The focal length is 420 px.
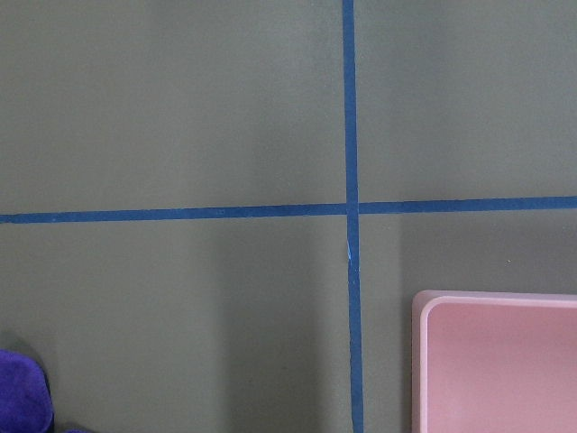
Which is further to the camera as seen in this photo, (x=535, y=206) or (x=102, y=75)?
(x=102, y=75)

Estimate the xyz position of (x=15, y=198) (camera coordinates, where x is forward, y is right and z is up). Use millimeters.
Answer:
(419, -276, 16)

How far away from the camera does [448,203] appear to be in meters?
0.36

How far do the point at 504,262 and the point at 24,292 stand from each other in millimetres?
450

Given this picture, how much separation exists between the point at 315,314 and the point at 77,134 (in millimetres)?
288

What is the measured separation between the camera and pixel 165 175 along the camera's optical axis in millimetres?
396

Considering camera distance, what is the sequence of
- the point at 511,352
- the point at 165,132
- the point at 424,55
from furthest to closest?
the point at 165,132, the point at 424,55, the point at 511,352

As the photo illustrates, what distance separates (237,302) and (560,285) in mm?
274

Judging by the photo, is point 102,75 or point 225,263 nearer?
point 225,263

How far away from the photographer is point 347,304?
1.201 ft

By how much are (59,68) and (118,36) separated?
0.07m

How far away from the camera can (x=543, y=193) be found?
0.35 m

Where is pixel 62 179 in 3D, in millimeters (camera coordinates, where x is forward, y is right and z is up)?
(412, -224, 36)

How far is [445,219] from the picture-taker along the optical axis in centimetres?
35.7

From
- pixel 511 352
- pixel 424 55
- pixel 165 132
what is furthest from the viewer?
pixel 165 132

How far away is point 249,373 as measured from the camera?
37.7cm

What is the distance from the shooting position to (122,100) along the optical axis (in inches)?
15.94

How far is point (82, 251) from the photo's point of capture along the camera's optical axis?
1.331 feet

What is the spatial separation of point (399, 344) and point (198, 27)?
343 mm

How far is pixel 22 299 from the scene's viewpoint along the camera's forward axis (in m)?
0.41

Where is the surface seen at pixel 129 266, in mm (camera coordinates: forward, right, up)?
(398, -153, -49)

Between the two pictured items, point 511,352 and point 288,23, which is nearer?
point 511,352

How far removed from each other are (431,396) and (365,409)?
57 millimetres
